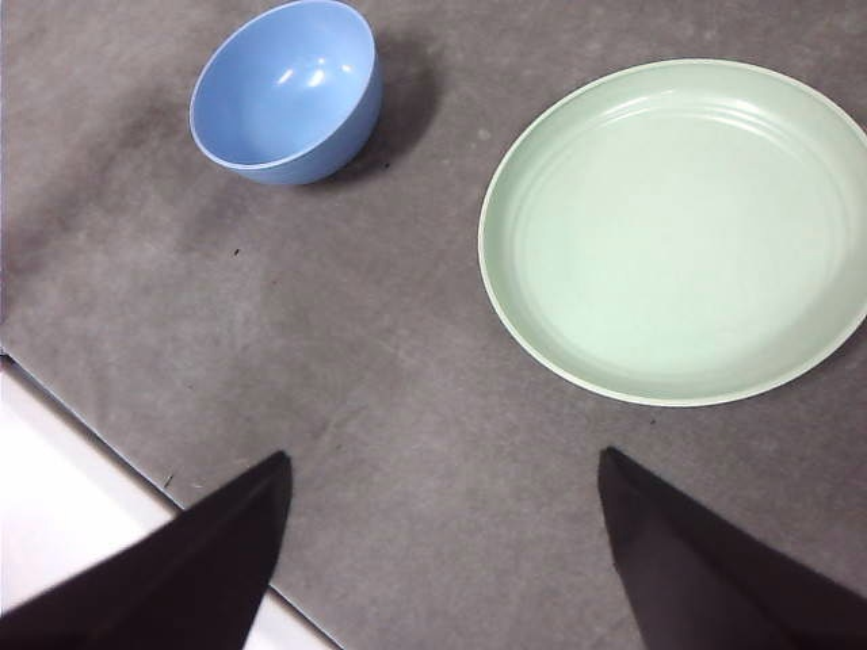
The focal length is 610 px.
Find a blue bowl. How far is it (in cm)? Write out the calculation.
Location: (287, 91)
Endpoints: (193, 92), (382, 92)
Apparent size = 382 - 193 = 189 px
True size ≈ 13.0 cm
Depth = focal length · true size / apparent size = 610 · 13.0 / 189 = 42.0 cm
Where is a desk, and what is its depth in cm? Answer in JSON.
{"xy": [381, 393], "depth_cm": 35.7}
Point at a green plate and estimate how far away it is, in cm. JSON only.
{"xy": [676, 230], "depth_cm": 33.8}
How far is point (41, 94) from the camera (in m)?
0.571
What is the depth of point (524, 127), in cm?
39.6
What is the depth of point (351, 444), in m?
0.351
